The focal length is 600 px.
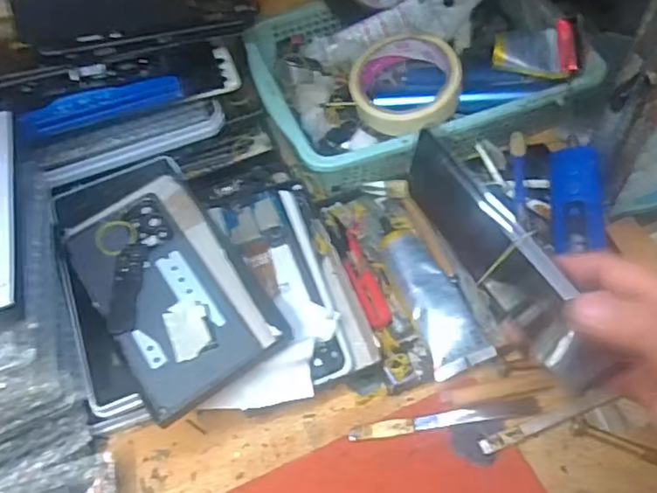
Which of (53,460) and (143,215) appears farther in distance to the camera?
(143,215)

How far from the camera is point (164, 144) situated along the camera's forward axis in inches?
19.20

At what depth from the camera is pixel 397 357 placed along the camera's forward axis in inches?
16.97

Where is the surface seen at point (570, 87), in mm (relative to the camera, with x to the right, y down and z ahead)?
(193, -126, 481)

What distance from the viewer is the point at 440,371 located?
415 millimetres

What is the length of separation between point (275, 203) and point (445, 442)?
0.715 ft

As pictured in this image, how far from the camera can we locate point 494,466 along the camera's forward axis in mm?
389

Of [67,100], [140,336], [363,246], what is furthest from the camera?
[363,246]

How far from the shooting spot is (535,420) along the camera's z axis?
1.337 feet

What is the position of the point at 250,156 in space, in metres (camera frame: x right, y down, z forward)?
(-0.071, -0.082, 0.544)

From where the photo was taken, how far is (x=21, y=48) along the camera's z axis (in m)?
0.428

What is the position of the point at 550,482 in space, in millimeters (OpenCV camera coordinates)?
(142, 151, 386)

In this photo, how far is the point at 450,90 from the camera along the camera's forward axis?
1.620ft

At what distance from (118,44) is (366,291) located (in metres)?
0.251

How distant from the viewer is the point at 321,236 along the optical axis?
1.554 ft

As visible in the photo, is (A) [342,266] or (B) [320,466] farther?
(A) [342,266]

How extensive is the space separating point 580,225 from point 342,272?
0.574ft

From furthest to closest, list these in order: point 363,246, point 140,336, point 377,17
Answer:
point 377,17 > point 363,246 > point 140,336

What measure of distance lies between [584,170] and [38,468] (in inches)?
16.69

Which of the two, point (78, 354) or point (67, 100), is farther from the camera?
point (67, 100)

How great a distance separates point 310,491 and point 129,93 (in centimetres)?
31.0

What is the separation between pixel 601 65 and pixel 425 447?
0.334 m

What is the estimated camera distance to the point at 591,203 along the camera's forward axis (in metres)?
0.430
